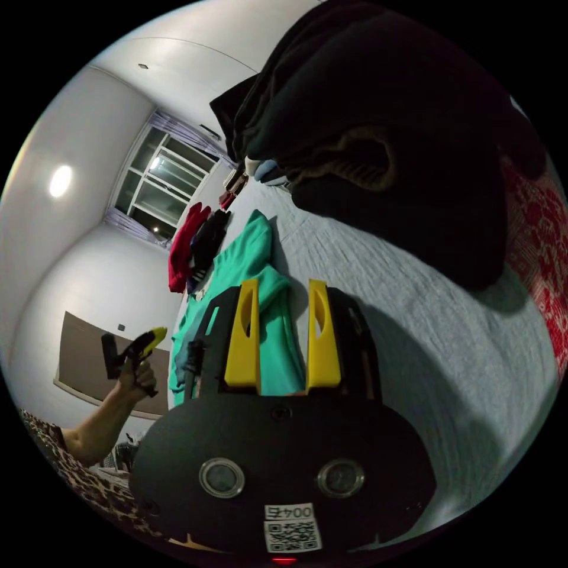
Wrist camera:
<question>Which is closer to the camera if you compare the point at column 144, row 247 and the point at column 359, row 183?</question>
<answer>the point at column 359, row 183</answer>
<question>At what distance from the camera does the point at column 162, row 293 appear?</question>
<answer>2.67 metres</answer>
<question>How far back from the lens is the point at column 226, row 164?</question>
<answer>2.72 metres</answer>
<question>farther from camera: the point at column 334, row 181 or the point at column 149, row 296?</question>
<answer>the point at column 149, row 296</answer>
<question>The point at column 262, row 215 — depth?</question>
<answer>0.34 metres</answer>
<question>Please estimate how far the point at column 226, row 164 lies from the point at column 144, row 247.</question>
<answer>2.61 metres</answer>
